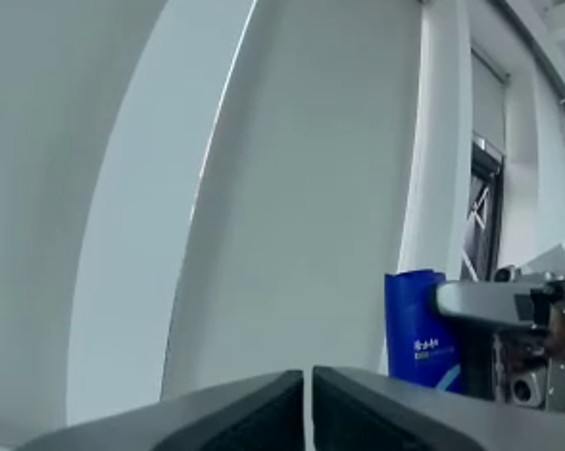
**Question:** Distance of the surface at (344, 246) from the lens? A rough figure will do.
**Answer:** The surface at (344, 246) lies at roughly 94 cm from the camera.

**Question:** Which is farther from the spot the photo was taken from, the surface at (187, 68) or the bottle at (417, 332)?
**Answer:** Of the surface at (187, 68) and the bottle at (417, 332), the more remote from the camera is the surface at (187, 68).

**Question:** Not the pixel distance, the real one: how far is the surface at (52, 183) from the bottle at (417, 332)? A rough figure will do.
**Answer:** The vector from the surface at (52, 183) to the bottle at (417, 332) has a length of 79 cm.

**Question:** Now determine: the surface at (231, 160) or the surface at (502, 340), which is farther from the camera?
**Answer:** Between the surface at (231, 160) and the surface at (502, 340), the greater distance from the camera belongs to the surface at (231, 160).

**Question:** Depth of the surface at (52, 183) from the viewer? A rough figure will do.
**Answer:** The surface at (52, 183) appears at a camera distance of 60 cm.

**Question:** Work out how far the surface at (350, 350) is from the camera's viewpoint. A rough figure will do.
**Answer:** The depth at the surface at (350, 350) is 95 cm.

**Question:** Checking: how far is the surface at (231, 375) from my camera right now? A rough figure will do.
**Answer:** The depth at the surface at (231, 375) is 78 cm.

